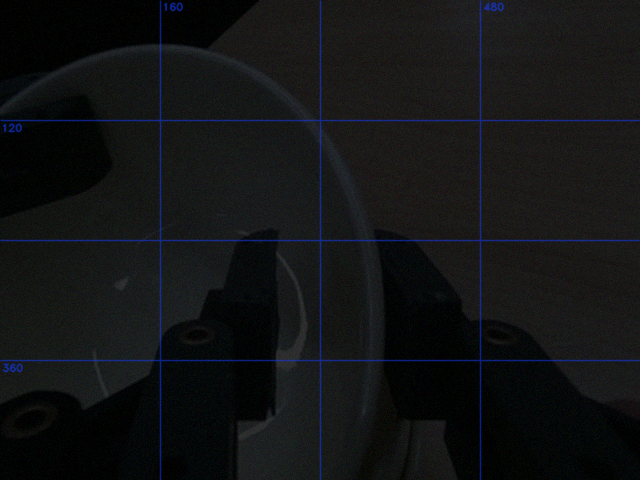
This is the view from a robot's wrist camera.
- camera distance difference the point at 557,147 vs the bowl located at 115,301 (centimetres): 11.8
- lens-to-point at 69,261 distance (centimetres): 12.1
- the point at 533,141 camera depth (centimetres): 25.7
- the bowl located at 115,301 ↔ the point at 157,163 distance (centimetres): 4.8
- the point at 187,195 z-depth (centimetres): 12.2
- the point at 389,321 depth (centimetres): 7.9
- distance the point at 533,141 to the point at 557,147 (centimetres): 1.3
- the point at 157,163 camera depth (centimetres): 11.2
